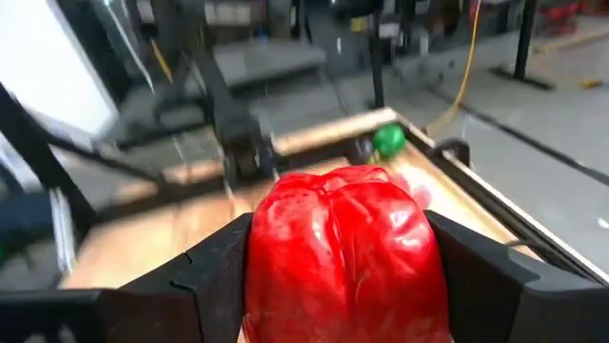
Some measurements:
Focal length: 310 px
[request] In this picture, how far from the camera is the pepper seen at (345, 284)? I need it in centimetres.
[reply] Somewhere near 7.9 cm.
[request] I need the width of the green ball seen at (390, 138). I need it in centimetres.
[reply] Best guess: 6.8 cm.
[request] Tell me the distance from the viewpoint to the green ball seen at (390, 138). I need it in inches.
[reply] About 24.9 in.
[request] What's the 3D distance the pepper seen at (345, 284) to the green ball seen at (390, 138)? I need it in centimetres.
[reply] Just about 58.4 cm.
